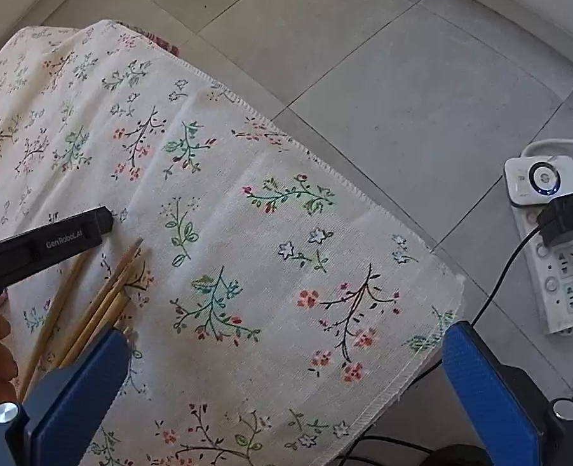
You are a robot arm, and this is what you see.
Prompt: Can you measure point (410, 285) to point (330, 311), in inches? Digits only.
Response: 1.7

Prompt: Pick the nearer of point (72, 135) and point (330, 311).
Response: point (330, 311)

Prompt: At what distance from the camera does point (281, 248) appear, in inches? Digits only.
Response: 8.6

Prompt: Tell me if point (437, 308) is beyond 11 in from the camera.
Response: no

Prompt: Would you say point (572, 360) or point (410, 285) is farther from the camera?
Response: point (572, 360)

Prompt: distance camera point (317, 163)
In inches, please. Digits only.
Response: 9.9

